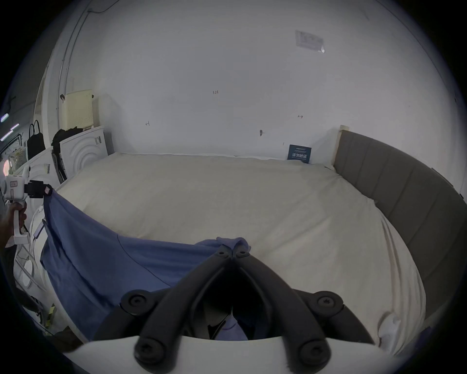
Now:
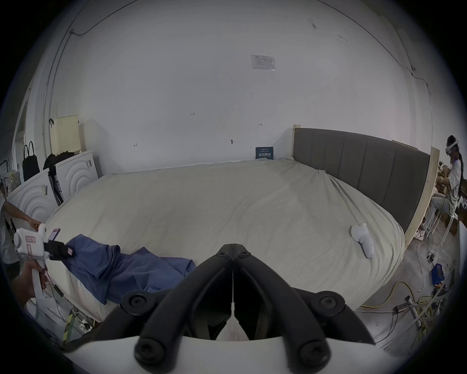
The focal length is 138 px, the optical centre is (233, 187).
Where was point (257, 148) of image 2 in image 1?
[291, 146]
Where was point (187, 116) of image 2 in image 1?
[208, 95]
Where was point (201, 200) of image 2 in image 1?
[193, 224]
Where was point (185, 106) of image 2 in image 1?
[207, 83]
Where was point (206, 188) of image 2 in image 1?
[208, 201]
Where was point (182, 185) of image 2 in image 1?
[181, 187]
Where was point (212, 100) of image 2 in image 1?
[241, 77]
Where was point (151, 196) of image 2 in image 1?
[139, 198]
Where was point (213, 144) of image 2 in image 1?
[237, 133]
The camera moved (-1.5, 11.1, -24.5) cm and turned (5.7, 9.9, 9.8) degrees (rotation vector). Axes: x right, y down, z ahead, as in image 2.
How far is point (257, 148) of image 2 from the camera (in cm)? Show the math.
Match in image 1: (291, 146)
Lens distortion: too large to triangulate
Depth ≈ 127.5 cm
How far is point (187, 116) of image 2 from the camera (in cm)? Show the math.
Match in image 1: (208, 95)
Lens distortion: too large to triangulate
Depth ≈ 110.3 cm
